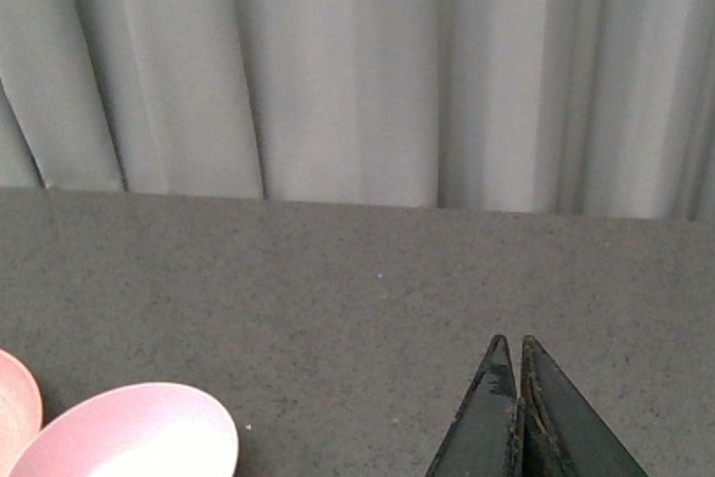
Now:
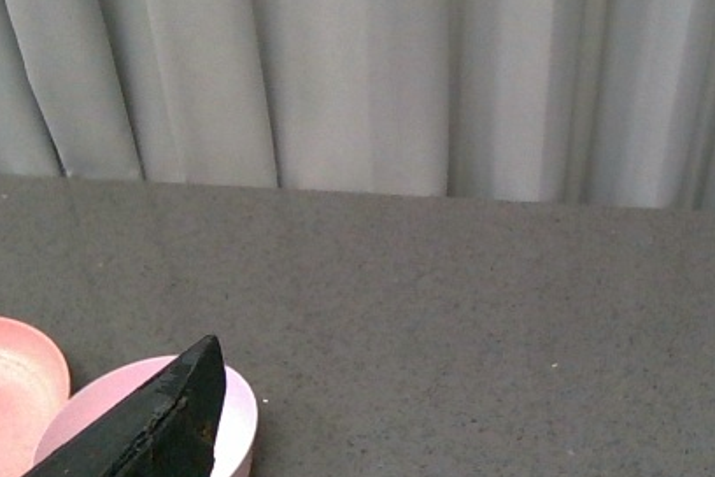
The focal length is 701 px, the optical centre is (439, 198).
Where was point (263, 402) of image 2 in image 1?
[246, 429]
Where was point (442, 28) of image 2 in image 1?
[431, 35]
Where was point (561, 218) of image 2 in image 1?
[554, 229]
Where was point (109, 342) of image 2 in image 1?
[86, 365]
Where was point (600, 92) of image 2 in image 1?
[594, 99]
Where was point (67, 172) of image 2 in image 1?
[46, 183]
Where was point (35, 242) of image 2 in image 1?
[11, 257]
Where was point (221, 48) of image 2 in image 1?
[203, 55]
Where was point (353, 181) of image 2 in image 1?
[340, 191]
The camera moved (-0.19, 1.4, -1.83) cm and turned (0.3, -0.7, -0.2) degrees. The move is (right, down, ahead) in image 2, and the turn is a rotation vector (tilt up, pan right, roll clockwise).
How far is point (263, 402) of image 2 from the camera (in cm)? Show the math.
Same point in image 1: (246, 429)
Lens distortion: small
With the camera's turn undone = (246, 429) rotated by (-0.3, 0.7, 0.2) degrees = (254, 432)
Parallax in y = 432 - 402 = 30 px
Pixels from centre = 432 - 198 = 234 px
Depth = (focal length · move down - pixels from centre · move ahead) / parallax = (701 · 1.4 - 234 · (-1.83)) / 30 = (981.4 - (-428.22)) / 30 = 1409.62 / 30 = 47.0 cm
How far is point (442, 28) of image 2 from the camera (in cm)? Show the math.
Same point in image 1: (431, 35)
Lens distortion: small
With the camera's turn undone = (431, 35) rotated by (-0.3, 0.7, 0.2) degrees = (440, 39)
Parallax in y = 39 - 28 = 11 px
Pixels from centre = 39 - 198 = -159 px
Depth = (focal length · move down - pixels from centre · move ahead) / parallax = (701 · 1.4 - (-159) · (-1.83)) / 11 = (981.4 - 290.97) / 11 = 690.43 / 11 = 62.8 cm
